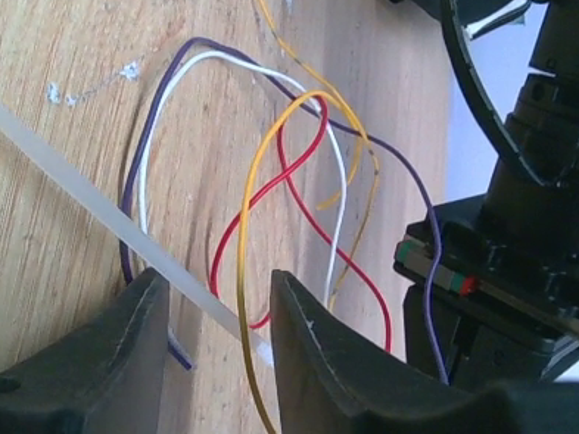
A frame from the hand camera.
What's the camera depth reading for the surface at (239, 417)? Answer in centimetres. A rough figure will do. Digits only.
21
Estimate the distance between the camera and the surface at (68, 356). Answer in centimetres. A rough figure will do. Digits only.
8
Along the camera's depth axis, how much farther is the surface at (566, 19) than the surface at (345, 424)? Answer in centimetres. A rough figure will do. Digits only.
13
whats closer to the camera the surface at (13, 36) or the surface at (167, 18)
surface at (13, 36)
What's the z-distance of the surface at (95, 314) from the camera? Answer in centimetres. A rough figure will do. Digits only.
14
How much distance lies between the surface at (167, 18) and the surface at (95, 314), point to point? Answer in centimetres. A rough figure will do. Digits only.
9
